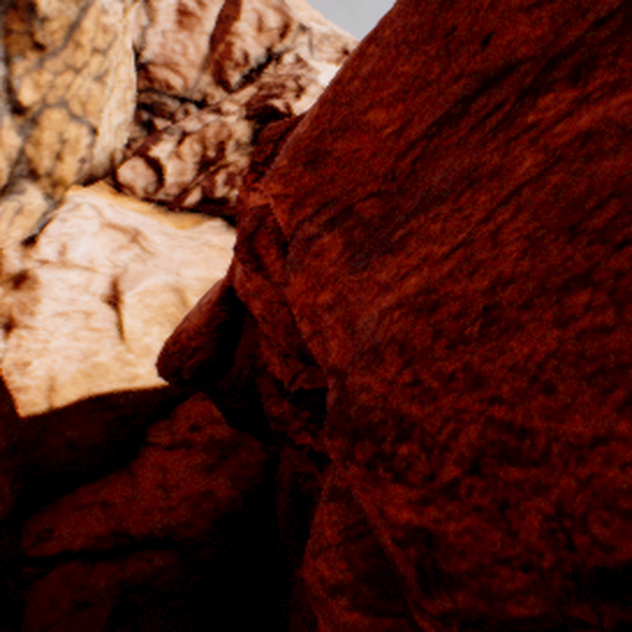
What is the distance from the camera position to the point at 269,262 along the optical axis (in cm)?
863

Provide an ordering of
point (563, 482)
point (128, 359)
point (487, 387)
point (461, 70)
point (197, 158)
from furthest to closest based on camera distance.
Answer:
1. point (197, 158)
2. point (128, 359)
3. point (461, 70)
4. point (487, 387)
5. point (563, 482)

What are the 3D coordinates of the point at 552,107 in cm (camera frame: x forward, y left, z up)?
(443, -150, 134)

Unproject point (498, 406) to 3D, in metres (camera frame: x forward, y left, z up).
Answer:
(4.03, -1.02, -0.49)

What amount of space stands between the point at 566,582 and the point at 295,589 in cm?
1726

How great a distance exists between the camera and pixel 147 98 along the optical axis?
39.4m

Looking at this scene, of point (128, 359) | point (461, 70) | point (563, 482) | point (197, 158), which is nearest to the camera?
point (563, 482)

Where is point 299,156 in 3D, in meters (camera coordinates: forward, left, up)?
(7.01, 0.11, 1.52)

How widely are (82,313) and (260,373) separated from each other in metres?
11.2

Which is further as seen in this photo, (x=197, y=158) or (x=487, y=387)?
(x=197, y=158)

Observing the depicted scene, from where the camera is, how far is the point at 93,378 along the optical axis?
23.8 m

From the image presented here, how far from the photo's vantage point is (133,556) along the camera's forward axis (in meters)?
21.3

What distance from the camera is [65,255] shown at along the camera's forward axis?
2485 cm

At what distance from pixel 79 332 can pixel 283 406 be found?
12.4 m

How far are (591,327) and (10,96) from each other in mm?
22114

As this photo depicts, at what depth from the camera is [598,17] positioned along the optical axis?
4.44m

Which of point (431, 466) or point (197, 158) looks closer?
point (431, 466)

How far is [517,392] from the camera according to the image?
394cm

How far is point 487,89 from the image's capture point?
16.8ft

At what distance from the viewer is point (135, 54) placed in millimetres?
40076

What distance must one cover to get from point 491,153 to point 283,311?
4423 millimetres

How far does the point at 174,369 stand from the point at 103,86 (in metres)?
13.1

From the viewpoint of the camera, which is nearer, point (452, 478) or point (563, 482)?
point (563, 482)
